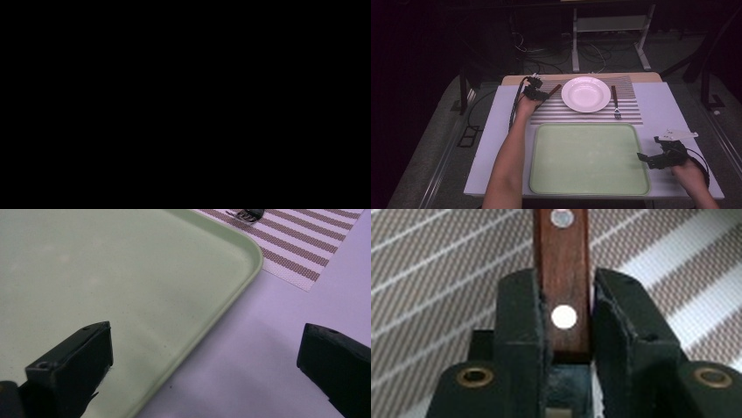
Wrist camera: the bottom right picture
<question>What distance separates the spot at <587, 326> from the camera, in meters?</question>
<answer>0.095</answer>
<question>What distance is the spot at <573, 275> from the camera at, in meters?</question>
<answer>0.097</answer>
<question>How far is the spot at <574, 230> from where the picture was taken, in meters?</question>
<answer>0.099</answer>
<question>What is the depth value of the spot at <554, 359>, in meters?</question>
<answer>0.094</answer>
